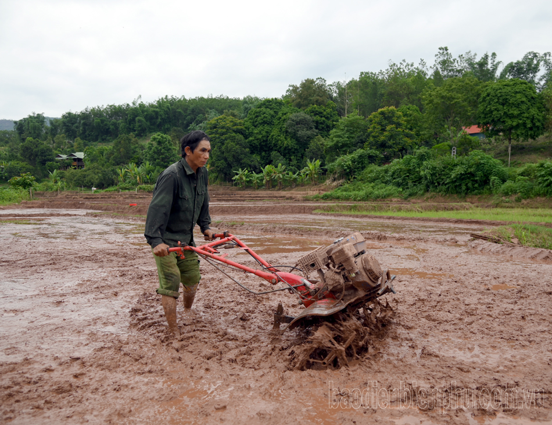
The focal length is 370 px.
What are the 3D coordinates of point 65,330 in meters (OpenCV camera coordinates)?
(-2.25, 1.26, 3.99)

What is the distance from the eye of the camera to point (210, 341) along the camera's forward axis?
3.66m

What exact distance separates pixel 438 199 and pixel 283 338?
71.7 ft

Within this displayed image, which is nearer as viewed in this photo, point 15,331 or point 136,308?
point 15,331

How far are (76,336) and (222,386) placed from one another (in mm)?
1890

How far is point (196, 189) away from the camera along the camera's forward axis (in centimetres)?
387

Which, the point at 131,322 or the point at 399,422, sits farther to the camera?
the point at 131,322

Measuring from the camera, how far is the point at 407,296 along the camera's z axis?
16.4 feet

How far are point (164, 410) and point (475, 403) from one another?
212cm

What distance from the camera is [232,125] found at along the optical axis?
4169cm

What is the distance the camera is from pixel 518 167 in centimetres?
2573

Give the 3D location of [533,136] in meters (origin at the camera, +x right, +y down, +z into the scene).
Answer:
(18.79, -5.51, 27.27)

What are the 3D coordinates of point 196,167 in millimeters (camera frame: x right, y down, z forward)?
(-808, -462, 3812)

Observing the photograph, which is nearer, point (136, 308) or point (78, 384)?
point (78, 384)

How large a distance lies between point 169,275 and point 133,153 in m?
56.4

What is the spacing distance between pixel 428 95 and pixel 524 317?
102 feet

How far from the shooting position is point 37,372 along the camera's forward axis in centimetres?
306

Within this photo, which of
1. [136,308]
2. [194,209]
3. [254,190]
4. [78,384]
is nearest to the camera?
[78,384]

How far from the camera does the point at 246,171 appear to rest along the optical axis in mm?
38969

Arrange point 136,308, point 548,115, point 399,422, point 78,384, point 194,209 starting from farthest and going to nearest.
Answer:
point 548,115 > point 136,308 > point 194,209 > point 78,384 > point 399,422

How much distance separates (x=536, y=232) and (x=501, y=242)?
4.15ft

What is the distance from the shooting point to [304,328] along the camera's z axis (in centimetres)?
366

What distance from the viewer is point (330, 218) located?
16969 mm
